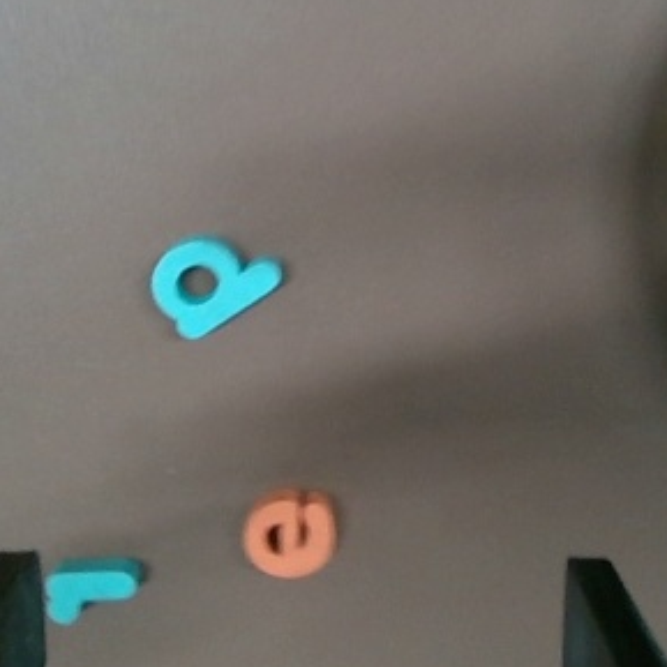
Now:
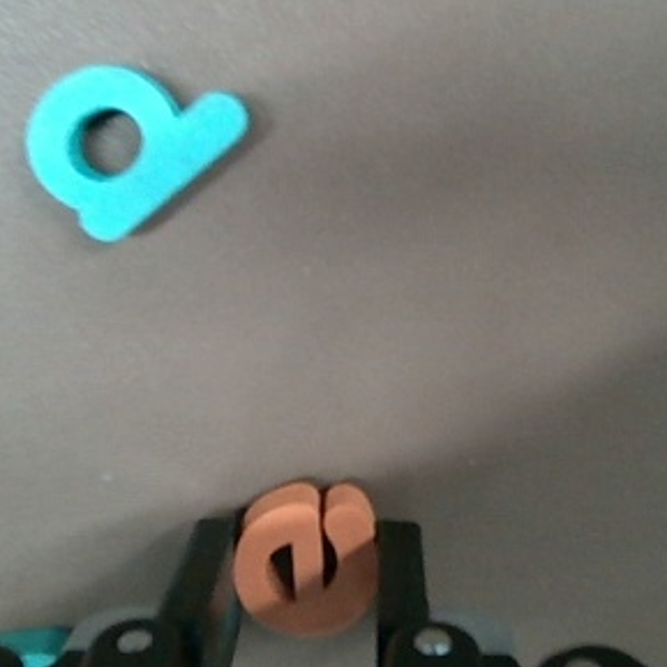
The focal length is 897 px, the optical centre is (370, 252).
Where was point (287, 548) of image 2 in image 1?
[277, 525]
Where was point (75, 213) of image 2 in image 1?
[174, 322]
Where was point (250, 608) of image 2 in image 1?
[256, 556]
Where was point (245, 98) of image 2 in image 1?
[280, 263]
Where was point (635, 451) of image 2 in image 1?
[491, 481]
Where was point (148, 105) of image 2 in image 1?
[222, 265]
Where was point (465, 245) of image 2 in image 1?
[399, 356]
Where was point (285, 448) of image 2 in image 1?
[283, 464]
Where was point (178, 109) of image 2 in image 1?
[240, 268]
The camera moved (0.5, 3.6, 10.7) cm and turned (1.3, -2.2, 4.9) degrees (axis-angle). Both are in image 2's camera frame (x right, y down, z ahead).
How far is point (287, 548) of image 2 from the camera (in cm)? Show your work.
Match in image 1: (277, 525)
Lens distortion: small
Without the rotation = (277, 525) rotated by (-1.3, 2.2, -4.9) degrees = (336, 552)
Disparity in x = 336 − 287 = 49 px
Pixels from centre = 336 − 370 = -34 px
Depth = (focal length × move right − pixels from centre × move ahead) / disparity = (897 × 0.5 − (-34) × 10.7) / 49 = (448.5 − (-363.8)) / 49 = 812.3 / 49 = 16.6 cm
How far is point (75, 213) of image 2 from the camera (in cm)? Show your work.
Match in image 1: (174, 322)
Lens distortion: small
Without the rotation = (174, 322) rotated by (-1.3, 2.2, -4.9) degrees = (217, 357)
Disparity in y = 357 − 213 = 144 px
Pixels from centre = 357 − 252 = 105 px
Depth = (focal length × move down − pixels from centre × move ahead) / disparity = (897 × 3.6 − 105 × 10.7) / 144 = (3229.2 − 1123.5) / 144 = 2105.7 / 144 = 14.6 cm
